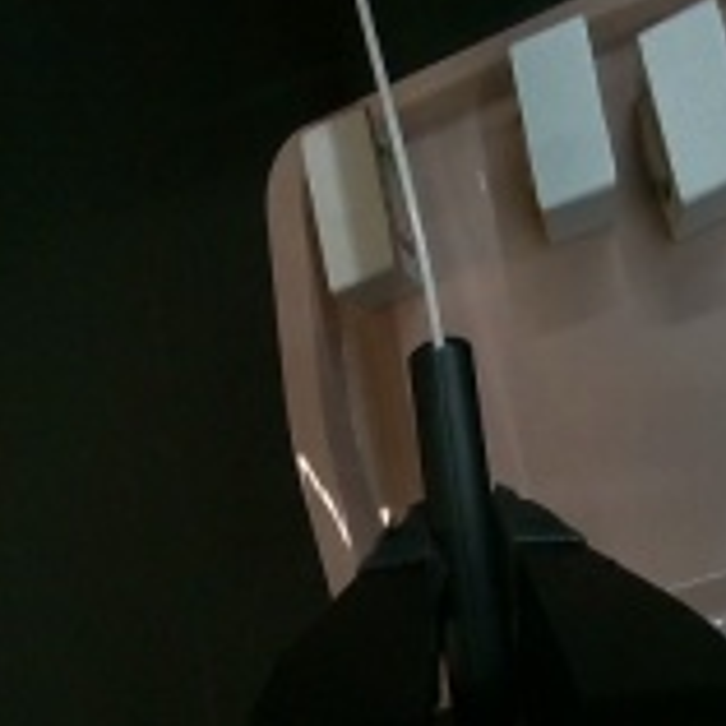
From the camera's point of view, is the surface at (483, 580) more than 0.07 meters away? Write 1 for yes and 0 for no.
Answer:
1
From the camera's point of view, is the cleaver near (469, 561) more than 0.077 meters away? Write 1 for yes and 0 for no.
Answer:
1
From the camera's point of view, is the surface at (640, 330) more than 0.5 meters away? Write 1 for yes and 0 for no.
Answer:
0
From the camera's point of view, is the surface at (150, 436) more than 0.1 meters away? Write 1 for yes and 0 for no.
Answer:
1
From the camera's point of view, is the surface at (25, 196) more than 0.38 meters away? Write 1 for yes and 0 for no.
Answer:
0
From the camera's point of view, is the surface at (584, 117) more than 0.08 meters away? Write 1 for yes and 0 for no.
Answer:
1
